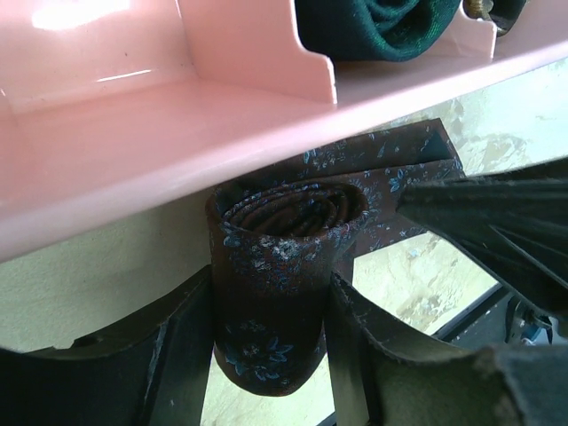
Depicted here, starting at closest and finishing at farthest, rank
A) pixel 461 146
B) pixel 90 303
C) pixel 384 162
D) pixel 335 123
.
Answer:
pixel 335 123 < pixel 90 303 < pixel 384 162 < pixel 461 146

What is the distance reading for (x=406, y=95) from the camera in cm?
7.6

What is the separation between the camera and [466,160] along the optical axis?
0.257 metres

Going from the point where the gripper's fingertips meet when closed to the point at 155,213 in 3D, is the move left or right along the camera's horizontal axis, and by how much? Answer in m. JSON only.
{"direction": "left", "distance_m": 0.046}

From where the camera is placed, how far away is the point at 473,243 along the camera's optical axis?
0.156 m

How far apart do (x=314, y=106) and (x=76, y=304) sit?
0.394 feet

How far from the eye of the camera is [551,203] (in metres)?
0.118

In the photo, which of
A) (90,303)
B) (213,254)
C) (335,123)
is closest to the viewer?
(335,123)

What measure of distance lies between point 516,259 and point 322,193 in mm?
90

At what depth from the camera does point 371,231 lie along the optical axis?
198mm

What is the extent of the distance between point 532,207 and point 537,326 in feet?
1.395

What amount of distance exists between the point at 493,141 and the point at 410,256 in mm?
116

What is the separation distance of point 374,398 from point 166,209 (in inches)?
4.27

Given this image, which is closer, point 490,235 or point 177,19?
point 177,19

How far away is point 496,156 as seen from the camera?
0.282 meters

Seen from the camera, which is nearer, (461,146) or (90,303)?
(90,303)

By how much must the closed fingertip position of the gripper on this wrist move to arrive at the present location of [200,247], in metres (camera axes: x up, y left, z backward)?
(0.010, 0.032, -0.006)

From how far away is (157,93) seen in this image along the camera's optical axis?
0.352 ft

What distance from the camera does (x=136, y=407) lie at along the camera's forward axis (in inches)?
2.49

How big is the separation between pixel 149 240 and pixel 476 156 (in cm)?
24.1

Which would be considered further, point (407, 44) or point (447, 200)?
point (447, 200)

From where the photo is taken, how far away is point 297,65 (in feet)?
0.254

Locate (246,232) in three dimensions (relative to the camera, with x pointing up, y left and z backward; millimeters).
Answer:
(-5, 13, -103)

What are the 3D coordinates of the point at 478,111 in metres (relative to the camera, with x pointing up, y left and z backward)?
(0.075, -0.136, -0.246)

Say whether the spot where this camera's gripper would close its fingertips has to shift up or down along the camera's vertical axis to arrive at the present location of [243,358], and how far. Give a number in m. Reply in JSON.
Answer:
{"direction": "down", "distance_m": 0.025}

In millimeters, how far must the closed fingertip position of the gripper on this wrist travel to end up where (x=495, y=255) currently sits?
101

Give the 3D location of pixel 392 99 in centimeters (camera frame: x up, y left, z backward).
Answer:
(2.5, -2.2, -7.5)
